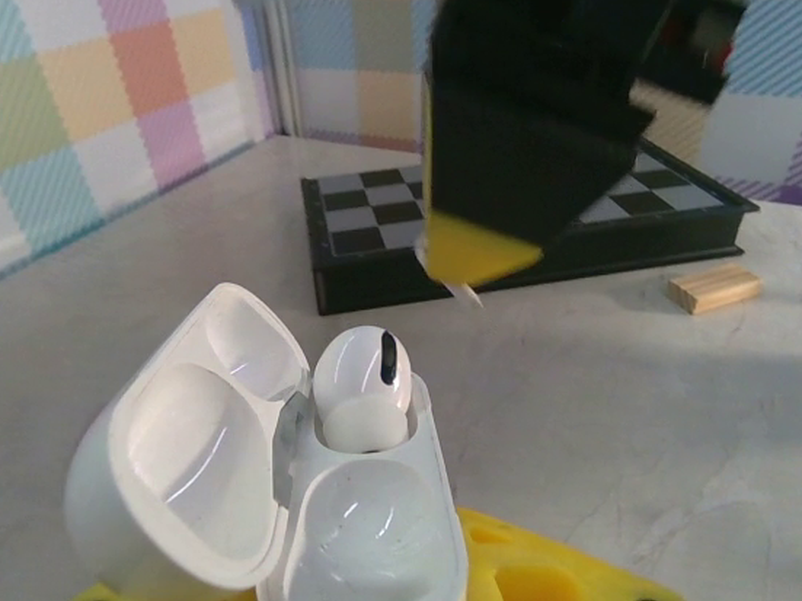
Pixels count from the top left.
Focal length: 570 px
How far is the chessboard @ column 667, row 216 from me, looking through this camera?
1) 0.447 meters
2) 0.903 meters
1)
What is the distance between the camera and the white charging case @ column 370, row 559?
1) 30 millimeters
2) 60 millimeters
2)
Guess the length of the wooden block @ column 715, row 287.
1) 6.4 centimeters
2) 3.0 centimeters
1)
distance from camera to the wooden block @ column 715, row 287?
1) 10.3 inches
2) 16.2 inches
2)
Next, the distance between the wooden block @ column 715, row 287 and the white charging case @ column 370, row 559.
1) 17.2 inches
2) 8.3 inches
1)
